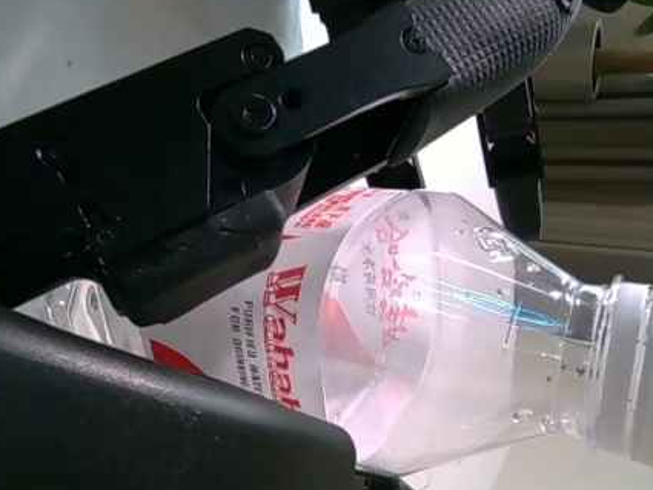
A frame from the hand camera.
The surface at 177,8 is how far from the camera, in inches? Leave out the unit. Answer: 8.8
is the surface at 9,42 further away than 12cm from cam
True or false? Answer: True
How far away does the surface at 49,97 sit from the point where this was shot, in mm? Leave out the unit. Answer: 179
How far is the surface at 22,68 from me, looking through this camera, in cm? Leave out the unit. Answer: 17.1
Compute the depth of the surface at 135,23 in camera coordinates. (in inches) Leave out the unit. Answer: 8.1
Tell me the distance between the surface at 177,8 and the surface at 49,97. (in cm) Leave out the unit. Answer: 6.7
